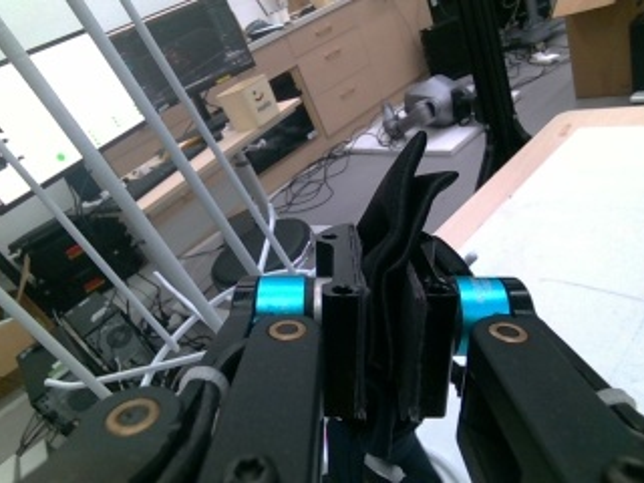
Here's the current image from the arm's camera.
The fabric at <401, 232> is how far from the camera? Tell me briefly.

Maybe 0.10 meters.

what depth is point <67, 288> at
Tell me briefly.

About 2.47 meters.

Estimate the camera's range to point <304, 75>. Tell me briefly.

Roughly 2.86 meters.

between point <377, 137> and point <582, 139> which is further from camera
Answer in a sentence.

Point <377, 137> is the more distant one.

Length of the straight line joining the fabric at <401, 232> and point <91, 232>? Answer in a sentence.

That's roughly 2.67 meters.

